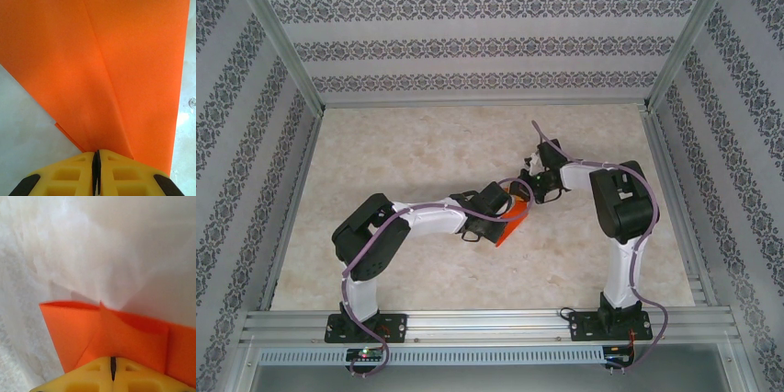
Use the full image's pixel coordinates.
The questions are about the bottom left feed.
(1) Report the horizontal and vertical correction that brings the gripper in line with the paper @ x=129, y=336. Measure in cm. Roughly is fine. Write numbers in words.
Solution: one centimetre right, then two centimetres up
